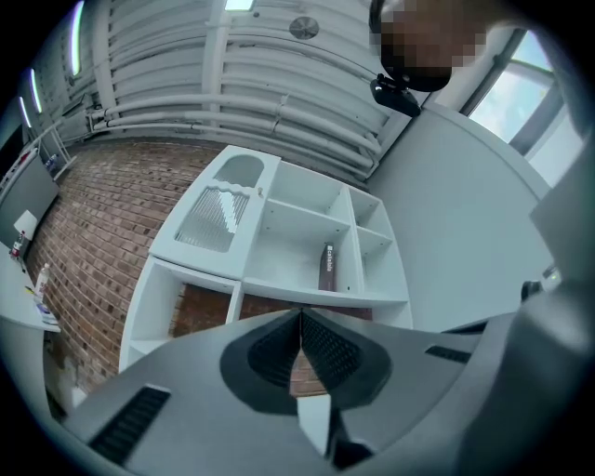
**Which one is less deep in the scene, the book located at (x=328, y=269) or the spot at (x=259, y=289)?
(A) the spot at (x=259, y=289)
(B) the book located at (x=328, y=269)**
(A) the spot at (x=259, y=289)

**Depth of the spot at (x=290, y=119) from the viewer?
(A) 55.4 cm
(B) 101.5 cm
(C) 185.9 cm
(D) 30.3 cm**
(B) 101.5 cm

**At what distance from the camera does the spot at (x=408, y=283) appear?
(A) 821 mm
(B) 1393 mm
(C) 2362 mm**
(A) 821 mm

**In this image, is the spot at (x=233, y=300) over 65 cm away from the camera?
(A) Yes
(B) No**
(B) No

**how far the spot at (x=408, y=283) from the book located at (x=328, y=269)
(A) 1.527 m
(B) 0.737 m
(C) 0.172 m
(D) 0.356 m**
(B) 0.737 m

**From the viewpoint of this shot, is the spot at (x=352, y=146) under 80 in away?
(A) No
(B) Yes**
(B) Yes

